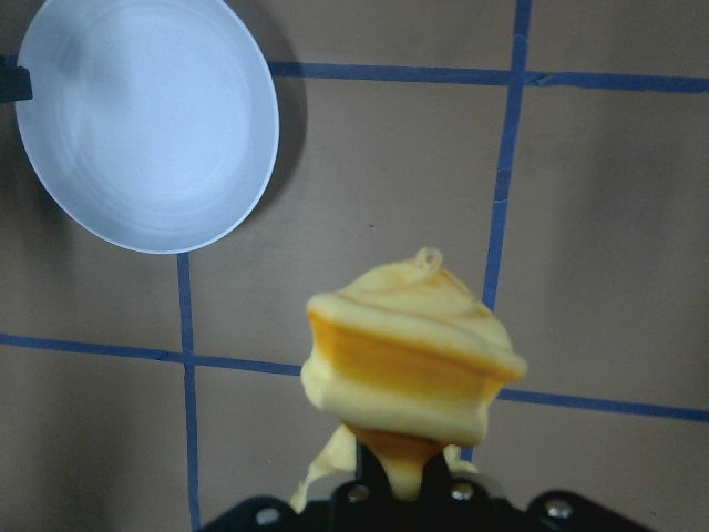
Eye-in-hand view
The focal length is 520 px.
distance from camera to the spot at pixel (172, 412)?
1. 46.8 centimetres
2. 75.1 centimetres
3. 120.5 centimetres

1

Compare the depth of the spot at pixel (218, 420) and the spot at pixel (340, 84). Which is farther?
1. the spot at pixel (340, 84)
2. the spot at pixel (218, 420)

2

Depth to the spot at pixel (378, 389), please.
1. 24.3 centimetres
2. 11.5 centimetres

2

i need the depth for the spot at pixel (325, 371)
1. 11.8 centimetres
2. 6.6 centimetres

1

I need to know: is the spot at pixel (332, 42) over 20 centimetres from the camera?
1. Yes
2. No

1

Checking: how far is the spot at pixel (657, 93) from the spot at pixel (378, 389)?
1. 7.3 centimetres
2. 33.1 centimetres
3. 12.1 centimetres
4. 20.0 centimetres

2

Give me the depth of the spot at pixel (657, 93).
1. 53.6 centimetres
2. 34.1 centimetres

2

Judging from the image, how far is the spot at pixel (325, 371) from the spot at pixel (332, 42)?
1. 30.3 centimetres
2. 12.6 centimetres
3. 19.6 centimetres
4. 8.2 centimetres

1

